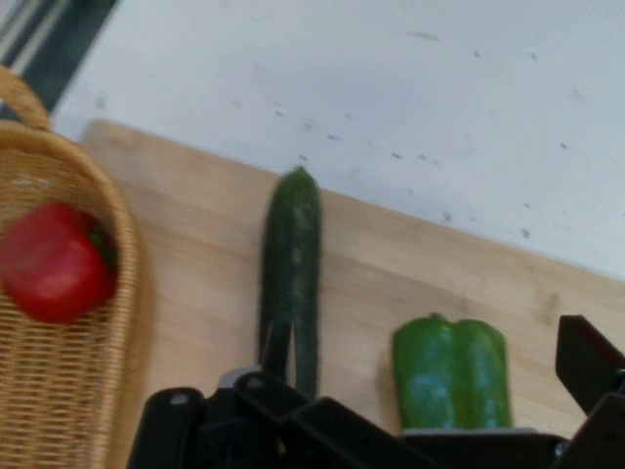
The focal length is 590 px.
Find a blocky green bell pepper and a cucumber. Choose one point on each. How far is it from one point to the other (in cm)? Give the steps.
Blocky green bell pepper: pixel (453, 371), depth ≈ 33.0 cm
Cucumber: pixel (290, 264), depth ≈ 37.4 cm
Offset in the image plane ≈ 10.9 cm
Depth offset = 37.4 - 33.0 = 4.4 cm
Straight-line distance = √(offset in the image plane² + depth offset²) = √(10.9² + 4.4²) = 11.8 cm
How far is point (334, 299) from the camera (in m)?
0.410
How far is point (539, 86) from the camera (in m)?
0.471
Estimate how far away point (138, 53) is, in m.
0.557
